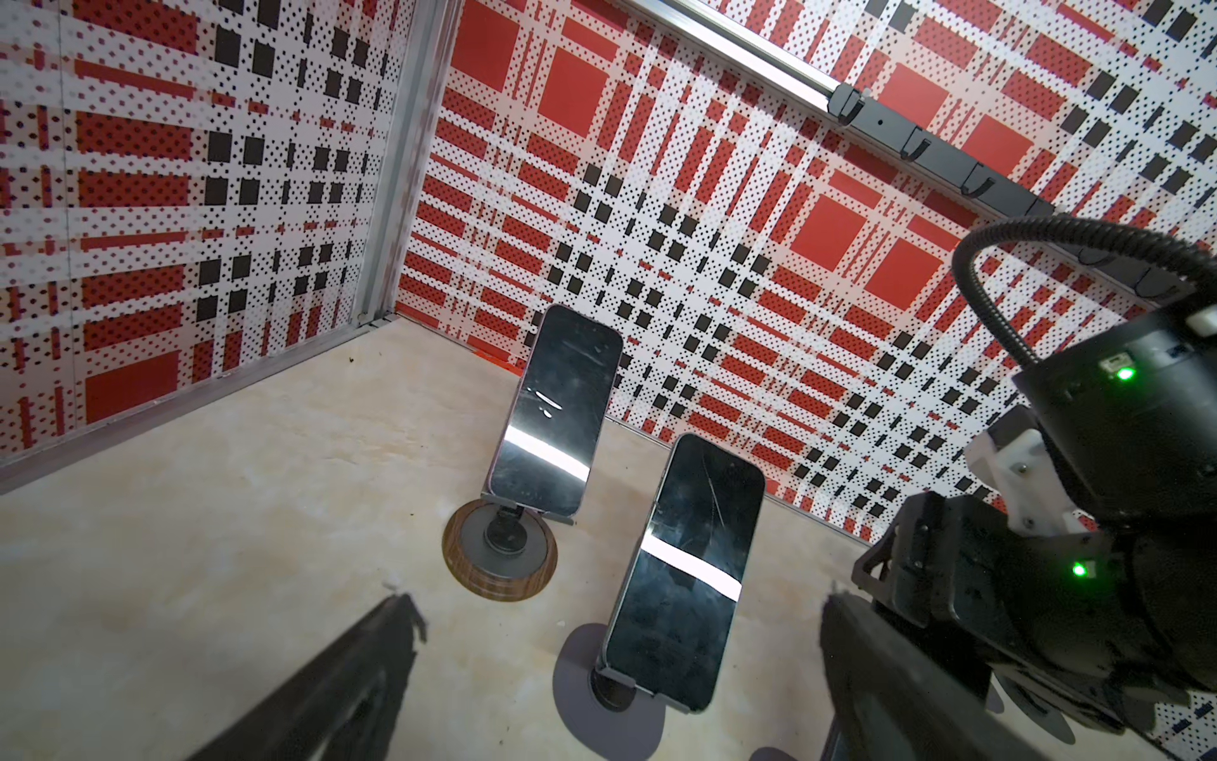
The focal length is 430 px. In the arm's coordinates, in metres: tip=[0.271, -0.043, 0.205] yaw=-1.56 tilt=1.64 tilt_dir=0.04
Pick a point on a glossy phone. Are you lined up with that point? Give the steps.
Glossy phone: at (669, 624)
Where the gripper would land, going straight down: below the image
Offset right in the image ~ 0.094 m
Offset up in the image ~ 0.118 m
Image right, in the arm's axes = (cos(yaw), sin(yaw)) = (cos(-1.56), sin(-1.56)) = (0.011, -1.000)
Image up, in the arm's axes = (-sin(yaw), cos(yaw)) = (1.000, 0.011)
Move = offset right * image right + offset up * image up = 0.094 * (0.011, -1.000) + 0.118 * (1.000, 0.011) = (0.119, -0.093) m
New position = tip + move = (0.271, -0.043) + (0.119, -0.093) = (0.390, -0.136) m
Length of the move = sqrt(0.119**2 + (-0.093)**2) = 0.151 m
Lined up (within 0.02 m)? 0.151 >= 0.02, so no
